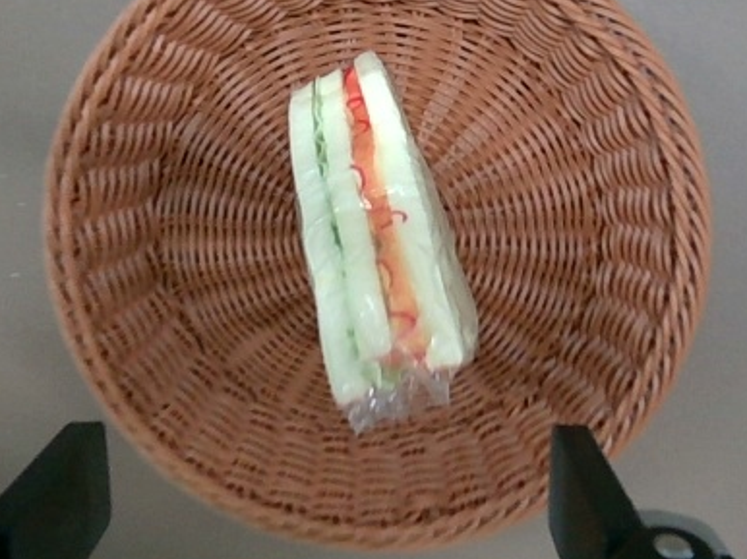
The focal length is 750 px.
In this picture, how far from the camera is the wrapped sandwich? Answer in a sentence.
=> The wrapped sandwich has a depth from the camera of 10.5 inches.
